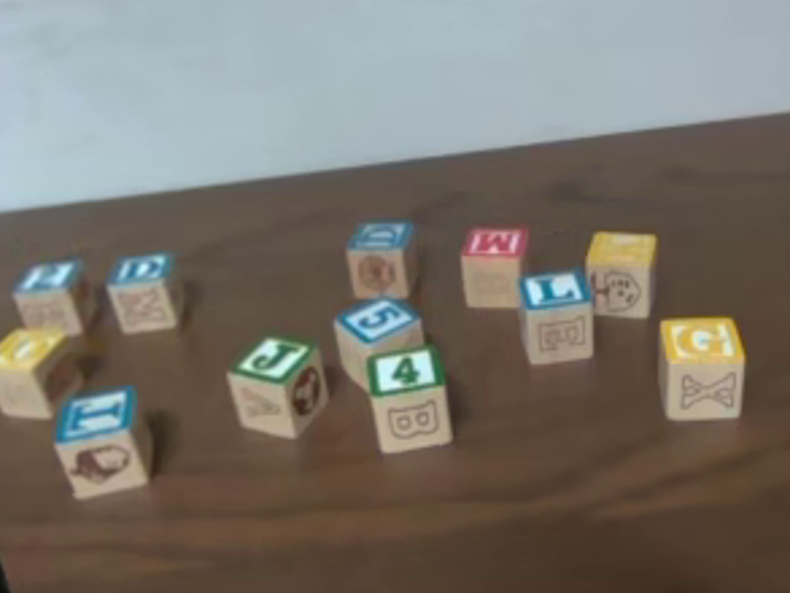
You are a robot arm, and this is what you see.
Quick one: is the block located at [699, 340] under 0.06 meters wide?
yes

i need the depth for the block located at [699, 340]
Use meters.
roughly 0.354 meters

